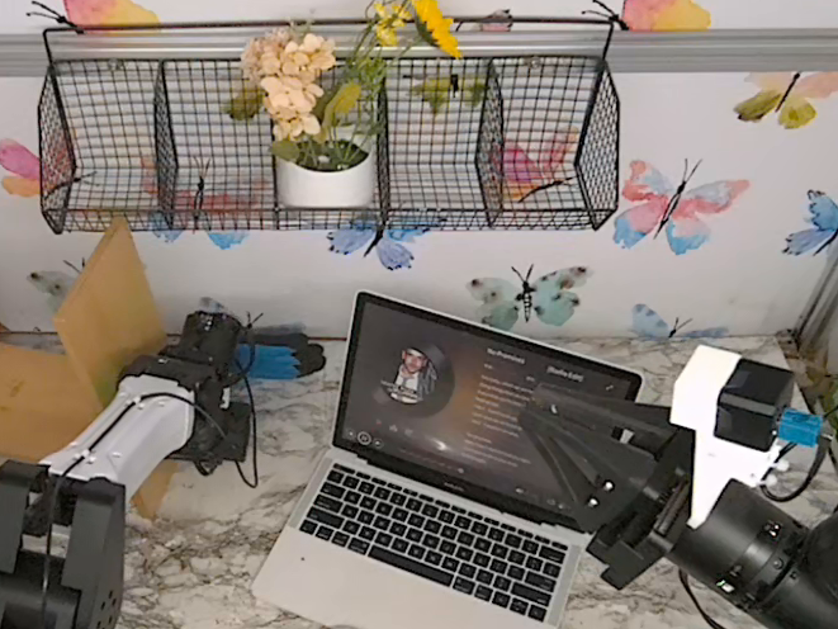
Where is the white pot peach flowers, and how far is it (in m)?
(326, 113), 0.879 m
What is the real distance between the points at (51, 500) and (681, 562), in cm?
42.2
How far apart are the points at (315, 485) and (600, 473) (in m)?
0.546
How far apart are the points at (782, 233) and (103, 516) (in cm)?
91.6
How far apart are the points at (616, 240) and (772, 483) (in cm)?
72.9
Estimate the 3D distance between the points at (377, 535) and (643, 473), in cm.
56.1
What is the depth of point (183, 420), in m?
0.815
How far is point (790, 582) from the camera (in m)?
0.490
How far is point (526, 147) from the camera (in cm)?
102.3
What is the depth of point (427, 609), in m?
0.985
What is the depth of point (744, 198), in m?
1.109
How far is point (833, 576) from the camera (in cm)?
45.9
